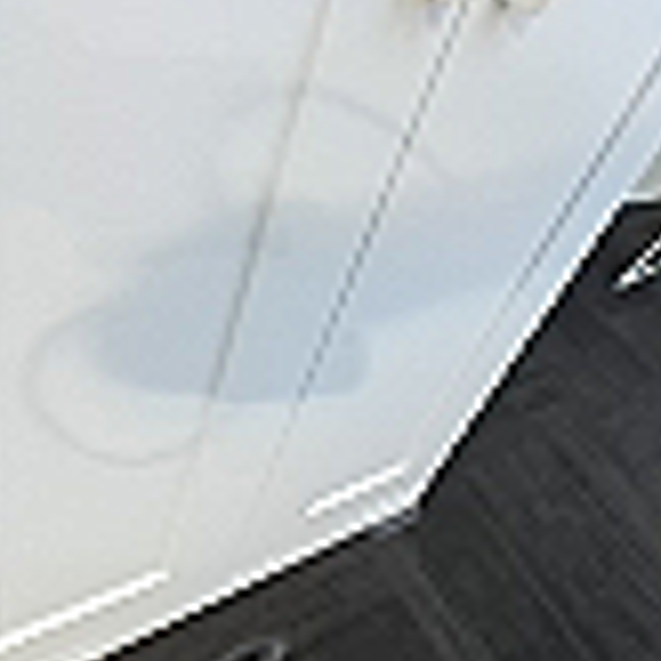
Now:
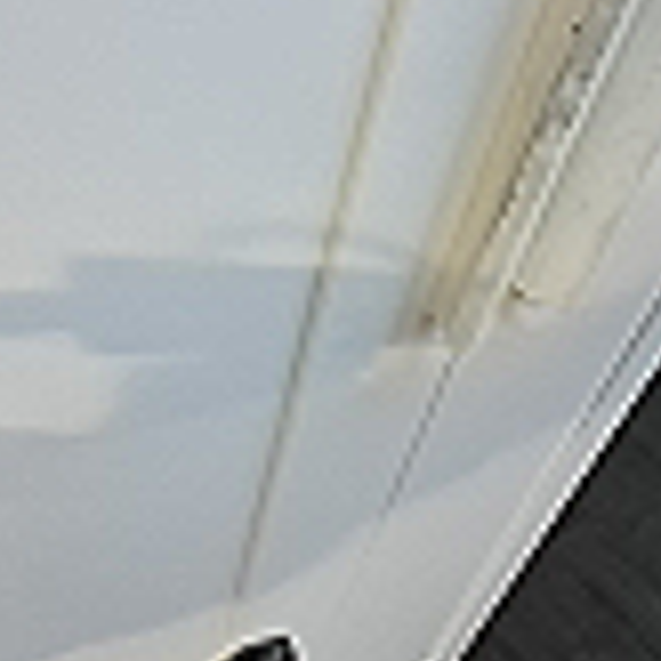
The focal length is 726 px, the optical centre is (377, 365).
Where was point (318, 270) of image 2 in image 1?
out of view
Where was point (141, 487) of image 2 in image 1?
[202, 58]
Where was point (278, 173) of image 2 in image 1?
out of view
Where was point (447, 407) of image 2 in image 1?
[438, 118]
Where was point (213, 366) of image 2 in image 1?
out of view
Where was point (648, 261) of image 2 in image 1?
[624, 45]
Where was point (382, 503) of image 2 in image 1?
[377, 207]
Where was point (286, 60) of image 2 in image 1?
out of view
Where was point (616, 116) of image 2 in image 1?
out of view
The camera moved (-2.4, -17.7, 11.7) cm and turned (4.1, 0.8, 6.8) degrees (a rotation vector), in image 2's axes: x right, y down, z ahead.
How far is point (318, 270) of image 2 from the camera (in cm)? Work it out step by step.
Match in image 1: out of view, so can't triangulate
Depth ≈ 27.7 cm
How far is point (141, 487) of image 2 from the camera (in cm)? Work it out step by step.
Match in image 1: (202, 58)
Lens distortion: small
With the camera's turn undone = (202, 58) rotated by (-4.1, -0.8, -6.8) degrees = (165, 139)
Disparity in y = 139 − 487 = -348 px
Pixels from centre = 139 − 365 = -226 px
Depth = (focal length × move down − pixels from centre × move ahead) / disparity = (726 × (-17.7) − (-226) × 11.7) / (-348) = (-12850.2 − (-2644.2)) / (-348) = -10206 / (-348) = 29.3 cm
